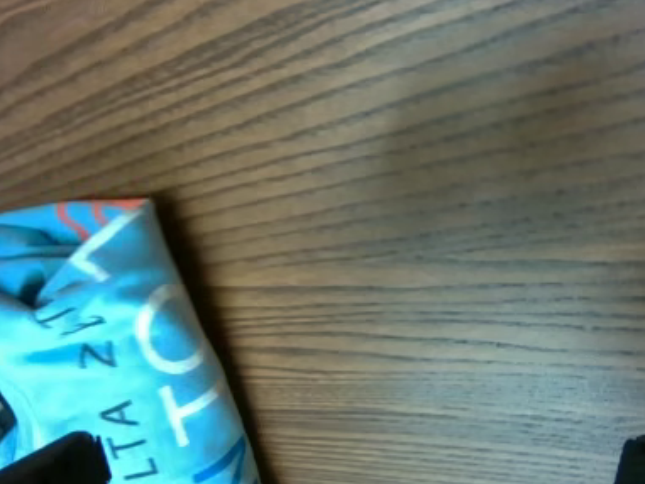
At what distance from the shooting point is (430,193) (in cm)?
19.9

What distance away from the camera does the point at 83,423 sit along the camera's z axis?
240mm

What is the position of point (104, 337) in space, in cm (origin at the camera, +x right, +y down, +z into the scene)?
(-8.7, 3.8, 22.4)

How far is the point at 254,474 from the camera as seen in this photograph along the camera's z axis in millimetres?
271

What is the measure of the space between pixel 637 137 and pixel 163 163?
0.589 ft

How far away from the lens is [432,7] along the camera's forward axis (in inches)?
6.99

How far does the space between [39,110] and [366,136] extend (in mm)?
149

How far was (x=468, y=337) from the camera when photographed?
8.44 inches

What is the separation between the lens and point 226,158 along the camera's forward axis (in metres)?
0.23

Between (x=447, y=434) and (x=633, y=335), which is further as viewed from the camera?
(x=447, y=434)

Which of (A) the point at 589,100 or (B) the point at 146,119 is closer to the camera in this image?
(A) the point at 589,100

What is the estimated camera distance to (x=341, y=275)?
22.5 cm

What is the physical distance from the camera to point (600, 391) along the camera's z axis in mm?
202

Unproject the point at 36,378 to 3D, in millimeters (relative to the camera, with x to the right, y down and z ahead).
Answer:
(-118, 57, 234)

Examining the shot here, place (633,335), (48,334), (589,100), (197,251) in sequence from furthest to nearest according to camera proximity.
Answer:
1. (197,251)
2. (48,334)
3. (633,335)
4. (589,100)

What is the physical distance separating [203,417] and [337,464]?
0.229 feet

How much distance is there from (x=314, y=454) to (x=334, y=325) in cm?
7.6

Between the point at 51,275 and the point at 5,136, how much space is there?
0.251 feet

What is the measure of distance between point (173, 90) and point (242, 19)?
0.04m

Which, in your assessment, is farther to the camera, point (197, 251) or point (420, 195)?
point (197, 251)

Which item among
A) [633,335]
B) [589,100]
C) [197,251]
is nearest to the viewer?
[589,100]

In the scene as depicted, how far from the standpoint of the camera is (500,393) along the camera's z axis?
0.22 m

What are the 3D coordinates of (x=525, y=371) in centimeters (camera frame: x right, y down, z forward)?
(8.1, 5.1, 21.0)
